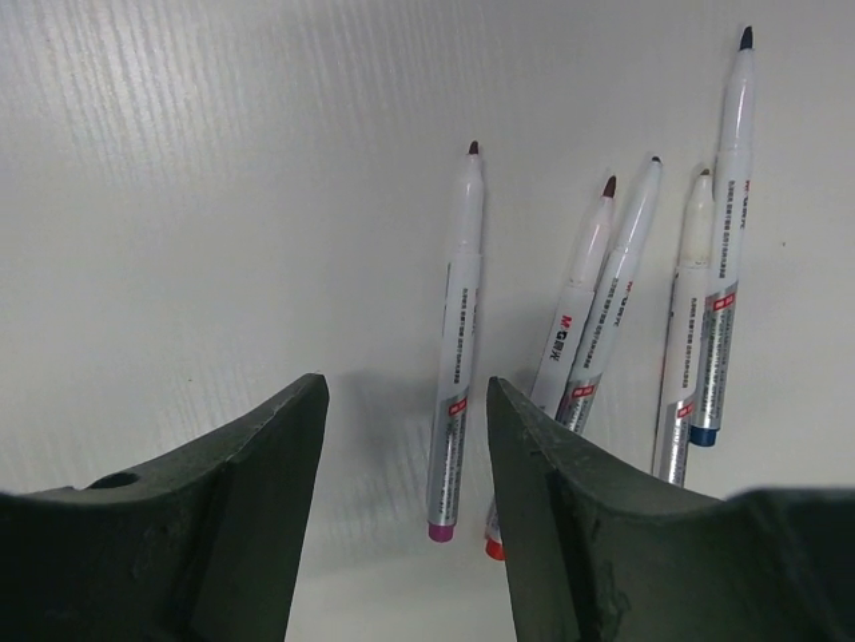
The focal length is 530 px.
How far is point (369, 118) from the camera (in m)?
0.154
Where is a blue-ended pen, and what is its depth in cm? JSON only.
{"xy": [722, 241], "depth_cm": 16.9}
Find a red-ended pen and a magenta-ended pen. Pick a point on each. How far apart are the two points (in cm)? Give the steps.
Red-ended pen: pixel (577, 314), depth ≈ 17.1 cm
Magenta-ended pen: pixel (454, 348), depth ≈ 17.1 cm
Difference in the image plane ≈ 4.2 cm
Depth difference = 17.1 − 17.1 = 0.0 cm
Straight-line distance = √(difference in the image plane² + depth difference²) = √(4.2² + 0.0²) = 4.2 cm
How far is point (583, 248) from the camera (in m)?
0.168
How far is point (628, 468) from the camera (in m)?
0.089
